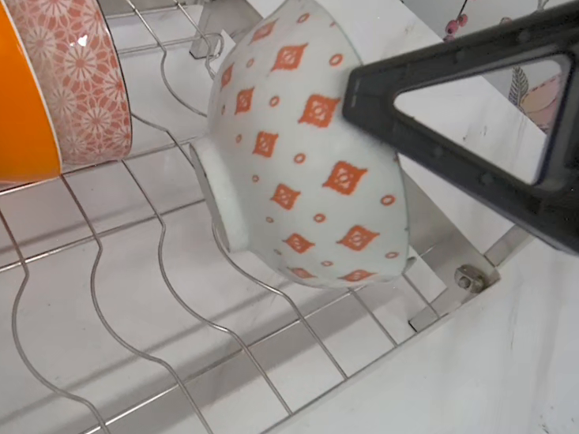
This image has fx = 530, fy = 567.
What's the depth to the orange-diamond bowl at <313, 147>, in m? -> About 0.188 m.
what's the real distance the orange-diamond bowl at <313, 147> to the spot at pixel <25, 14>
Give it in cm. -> About 13.2 cm.
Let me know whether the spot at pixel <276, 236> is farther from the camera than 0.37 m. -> Nope.
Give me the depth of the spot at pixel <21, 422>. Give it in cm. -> About 22.4 cm.
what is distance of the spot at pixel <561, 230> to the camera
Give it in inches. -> About 6.3 in.
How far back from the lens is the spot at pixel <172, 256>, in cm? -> About 31.6 cm.
